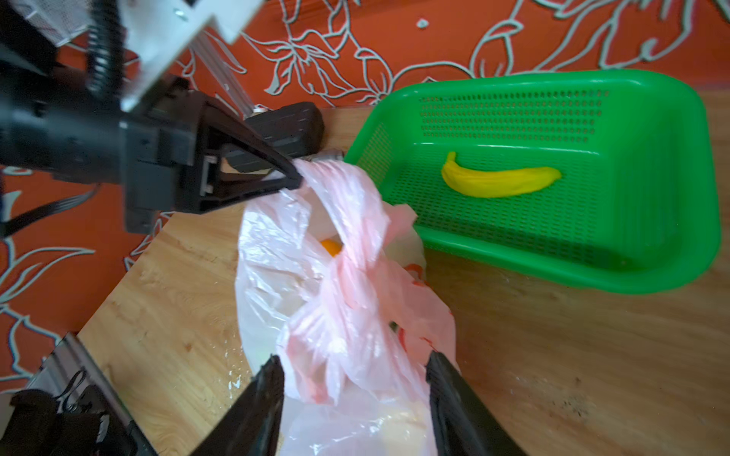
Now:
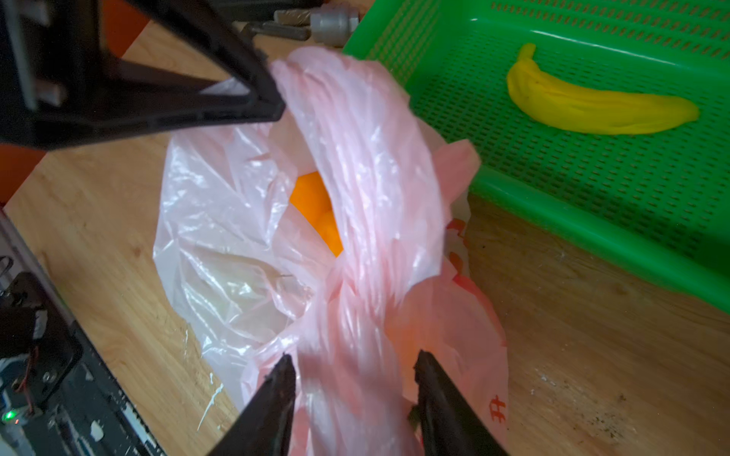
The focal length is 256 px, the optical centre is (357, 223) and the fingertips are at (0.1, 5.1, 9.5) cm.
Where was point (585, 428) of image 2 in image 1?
[558, 412]
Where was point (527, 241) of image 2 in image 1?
[480, 275]
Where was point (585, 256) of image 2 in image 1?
[523, 278]
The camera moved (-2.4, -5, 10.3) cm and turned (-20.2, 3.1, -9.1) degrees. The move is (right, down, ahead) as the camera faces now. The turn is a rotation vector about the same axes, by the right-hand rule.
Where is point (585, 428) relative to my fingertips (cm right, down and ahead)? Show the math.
Same point in image 1: (558, 412)
Lens distortion: small
With the camera's turn undone = (558, 412) rotated by (20.2, -3.1, 9.1) degrees = (486, 315)
Parallax in y = 315 - 428 = -113 px
Pixels from centre = 315 - 223 = 92 px
Depth = (focal length * move down - pixels from centre * move ahead) / parallax = (256 * (-5) - 92 * 10.3) / (-113) = (-1280 - 947.6) / (-113) = -2227.6 / (-113) = 19.7 cm
Right of the camera ~ 17.6 cm
Down from the camera ~ 14.8 cm
From the fingertips = (right, down, depth) - fingertips = (17.6, 14.8, 19.7) - (0.1, 5.1, 9.5) = (17.5, 9.7, 10.2) cm
Would the fingertips close on that exact spot? no
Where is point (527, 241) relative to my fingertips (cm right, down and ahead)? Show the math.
Same point in image 1: (480, 275)
Lens distortion: small
With the camera's turn undone = (480, 275) rotated by (20.2, -3.1, 9.1) degrees = (459, 201)
Parallax in x = 459 - 527 = -68 px
Pixels from centre = 459 - 357 = 102 px
Depth = (focal length * move right - pixels from centre * move ahead) / parallax = (256 * (-2.4) - 102 * 10.3) / (-68) = (-614.4 - 1050.6) / (-68) = -1665 / (-68) = 24.5 cm
Right of the camera = (x - centre x) * depth / focal length = (527 - 357) * 24.5 / 256 = 16.3 cm
Down from the camera = (y - centre y) * depth / focal length = (241 - 223) * 24.5 / 256 = 1.7 cm
From the fingertips = (right, down, depth) - fingertips = (16.3, 1.7, 24.5) - (0.1, 5.1, 9.5) = (16.2, -3.4, 15.0) cm
Would the fingertips close on that exact spot? no
